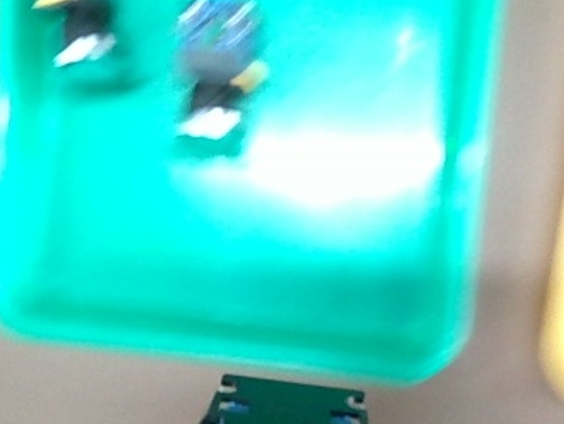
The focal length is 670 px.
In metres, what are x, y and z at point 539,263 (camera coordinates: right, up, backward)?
(0.134, -0.027, -0.335)

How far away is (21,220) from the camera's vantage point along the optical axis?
14.47 inches

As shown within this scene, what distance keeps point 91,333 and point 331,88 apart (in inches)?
7.02

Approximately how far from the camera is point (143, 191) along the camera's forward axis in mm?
368

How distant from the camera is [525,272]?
0.336m

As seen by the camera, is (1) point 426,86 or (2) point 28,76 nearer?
(1) point 426,86

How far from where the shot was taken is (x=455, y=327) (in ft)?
1.054

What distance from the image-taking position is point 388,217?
34.7 centimetres

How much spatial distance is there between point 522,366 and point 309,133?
0.546ft

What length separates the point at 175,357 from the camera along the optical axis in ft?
1.193

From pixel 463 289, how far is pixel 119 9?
9.23 inches

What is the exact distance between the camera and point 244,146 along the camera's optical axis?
360mm

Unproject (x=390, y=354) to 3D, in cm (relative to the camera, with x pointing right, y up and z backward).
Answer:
(5.5, -7.2, -32.9)

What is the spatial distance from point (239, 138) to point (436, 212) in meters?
0.111

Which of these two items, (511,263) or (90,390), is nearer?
(511,263)

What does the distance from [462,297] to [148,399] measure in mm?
180

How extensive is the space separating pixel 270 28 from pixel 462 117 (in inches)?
4.37

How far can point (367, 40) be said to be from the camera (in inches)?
13.80

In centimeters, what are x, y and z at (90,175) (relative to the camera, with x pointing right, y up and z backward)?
(-10.4, 1.9, -37.3)

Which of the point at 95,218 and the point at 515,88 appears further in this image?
the point at 95,218

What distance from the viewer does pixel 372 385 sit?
1.140ft
